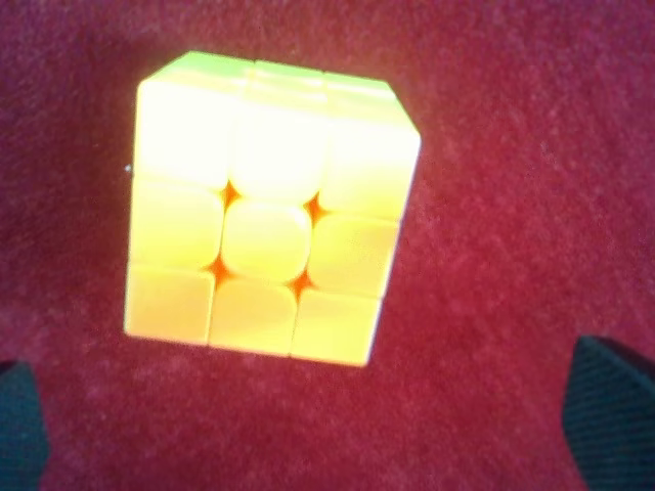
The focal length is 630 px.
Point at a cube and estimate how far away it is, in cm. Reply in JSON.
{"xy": [268, 205], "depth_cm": 13.4}
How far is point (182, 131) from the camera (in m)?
0.127
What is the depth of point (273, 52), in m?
0.175
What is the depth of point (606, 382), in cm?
10.4
